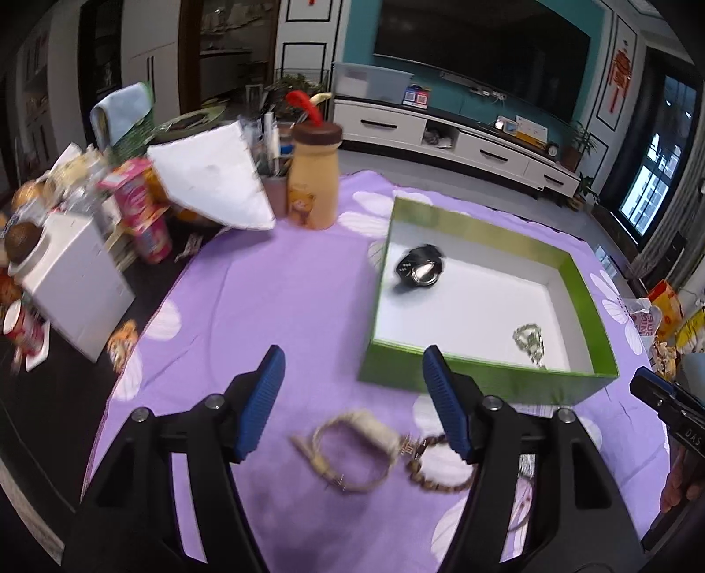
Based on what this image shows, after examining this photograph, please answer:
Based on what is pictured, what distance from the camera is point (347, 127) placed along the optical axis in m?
1.57

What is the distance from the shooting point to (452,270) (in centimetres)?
34.4

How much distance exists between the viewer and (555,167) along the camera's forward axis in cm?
153.2

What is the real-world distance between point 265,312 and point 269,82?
6.821 ft

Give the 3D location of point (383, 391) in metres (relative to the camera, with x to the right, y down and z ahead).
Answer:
(0.028, 0.099, 0.224)

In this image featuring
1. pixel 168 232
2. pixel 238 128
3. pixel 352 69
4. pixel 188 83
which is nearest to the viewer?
pixel 168 232

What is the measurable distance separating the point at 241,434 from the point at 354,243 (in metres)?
0.31

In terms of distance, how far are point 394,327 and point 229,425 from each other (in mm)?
221

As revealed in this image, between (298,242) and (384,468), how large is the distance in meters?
0.28

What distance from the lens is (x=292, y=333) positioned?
0.830ft

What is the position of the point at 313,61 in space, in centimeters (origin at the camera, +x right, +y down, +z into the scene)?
(-27.4, -155.9, 145.2)

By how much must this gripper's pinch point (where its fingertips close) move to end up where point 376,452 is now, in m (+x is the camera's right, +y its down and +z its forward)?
(0.019, 0.104, 0.055)

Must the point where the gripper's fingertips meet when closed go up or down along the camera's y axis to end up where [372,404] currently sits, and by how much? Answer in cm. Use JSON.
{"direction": "down", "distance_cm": 7.3}

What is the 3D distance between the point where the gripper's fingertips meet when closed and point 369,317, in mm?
149

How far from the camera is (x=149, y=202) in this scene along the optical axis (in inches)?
9.64

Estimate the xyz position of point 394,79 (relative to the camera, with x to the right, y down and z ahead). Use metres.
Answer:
(0.260, -1.234, 1.322)

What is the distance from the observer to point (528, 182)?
167.6 cm

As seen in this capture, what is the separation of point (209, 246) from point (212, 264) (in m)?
0.04

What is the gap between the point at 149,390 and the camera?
182 mm

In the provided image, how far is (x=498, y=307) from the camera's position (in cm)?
31.0

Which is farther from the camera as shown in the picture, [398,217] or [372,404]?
[398,217]

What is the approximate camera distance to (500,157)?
1.57m

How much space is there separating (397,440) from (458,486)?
0.269 feet

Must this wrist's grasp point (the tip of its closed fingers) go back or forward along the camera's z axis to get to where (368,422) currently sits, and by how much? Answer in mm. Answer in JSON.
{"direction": "forward", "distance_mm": 38}

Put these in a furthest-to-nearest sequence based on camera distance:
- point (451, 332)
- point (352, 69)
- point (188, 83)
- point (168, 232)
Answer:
point (188, 83) > point (352, 69) > point (168, 232) > point (451, 332)

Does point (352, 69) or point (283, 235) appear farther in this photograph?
point (352, 69)

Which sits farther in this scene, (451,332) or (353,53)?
(353,53)
